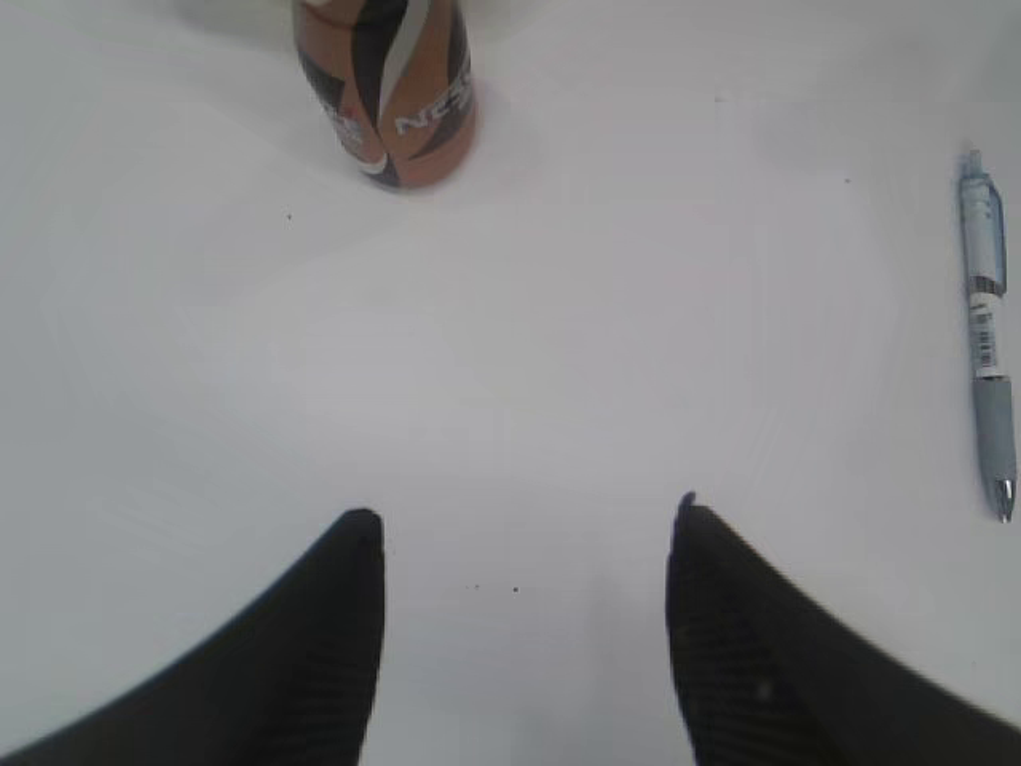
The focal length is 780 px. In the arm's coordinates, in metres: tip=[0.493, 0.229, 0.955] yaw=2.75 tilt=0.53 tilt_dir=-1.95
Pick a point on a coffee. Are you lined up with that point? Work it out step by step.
Coffee: at (391, 96)
Spot straight below the gripper: (522, 516)
Offset right in the image: about -0.043 m
Offset up in the image: about 0.137 m
Image right, in the arm's axes = (cos(yaw), sin(yaw)) = (cos(2.75), sin(2.75)) = (-0.924, 0.382)
Image up, in the arm's axes = (-sin(yaw), cos(yaw)) = (-0.382, -0.924)
Move = offset right * image right + offset up * image up = -0.043 * (-0.924, 0.382) + 0.137 * (-0.382, -0.924) = (-0.013, -0.143) m
Target = tip + move = (0.493, 0.229) + (-0.013, -0.143) = (0.480, 0.086) m
Length of the move = sqrt((-0.013)^2 + (-0.143)^2) = 0.144 m
Lined up (within 0.02 m)? 0.144 >= 0.02, so no
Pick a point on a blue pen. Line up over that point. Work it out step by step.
Blue pen: at (989, 359)
Spot straight below the gripper: (522, 516)
Offset right in the image: about 0.183 m
Offset up in the image: about 0.063 m
Image right, in the arm's axes = (cos(yaw), sin(yaw)) = (cos(2.75), sin(2.75)) = (-0.924, 0.382)
Image up, in the arm's axes = (-sin(yaw), cos(yaw)) = (-0.382, -0.924)
Move = offset right * image right + offset up * image up = 0.183 * (-0.924, 0.382) + 0.063 * (-0.382, -0.924) = (-0.193, 0.012) m
Target = tip + move = (0.493, 0.229) + (-0.193, 0.012) = (0.300, 0.241) m
Length of the move = sqrt((-0.193)^2 + 0.012^2) = 0.193 m
Lined up to begin with (within 0.02 m)? 0.193 >= 0.02, so no
